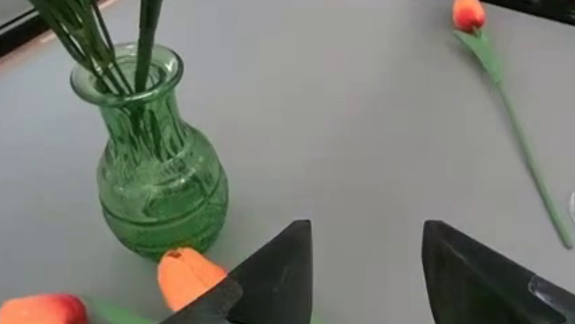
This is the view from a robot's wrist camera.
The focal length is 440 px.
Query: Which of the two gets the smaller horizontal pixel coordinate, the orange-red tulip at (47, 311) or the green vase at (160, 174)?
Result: the orange-red tulip
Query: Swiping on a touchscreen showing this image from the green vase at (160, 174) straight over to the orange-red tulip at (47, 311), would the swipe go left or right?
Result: left
